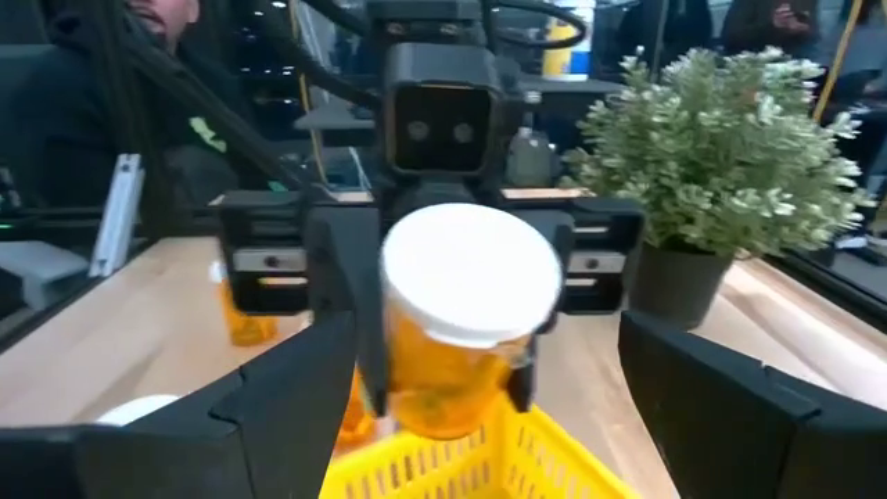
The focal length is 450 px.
(1) How much jaw opening does the white cap at (473, 277) require?
Solution: Roughly 1.8 in
(2) whats closer to the camera the white cap at (473, 277) or the yellow basket at (519, 459)
Solution: The white cap
(3) How far is it from the white cap at (473, 277) over to the yellow basket at (519, 459)?
Solution: Roughly 6.1 in
